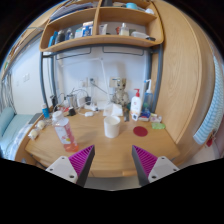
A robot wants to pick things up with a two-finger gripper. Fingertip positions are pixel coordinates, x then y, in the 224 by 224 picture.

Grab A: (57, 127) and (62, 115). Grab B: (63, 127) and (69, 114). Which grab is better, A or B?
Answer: A

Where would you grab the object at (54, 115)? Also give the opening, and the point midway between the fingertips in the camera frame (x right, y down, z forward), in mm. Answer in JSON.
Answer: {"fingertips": [[48, 123], [69, 119]], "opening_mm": 89, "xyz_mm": [-193, 35, 271]}

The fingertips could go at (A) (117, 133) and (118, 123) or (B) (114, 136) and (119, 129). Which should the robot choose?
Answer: A

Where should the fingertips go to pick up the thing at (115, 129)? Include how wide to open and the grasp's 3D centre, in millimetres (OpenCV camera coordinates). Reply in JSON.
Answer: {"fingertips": [[102, 128], [121, 128]], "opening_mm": 88, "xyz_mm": [-1, 78, 404]}

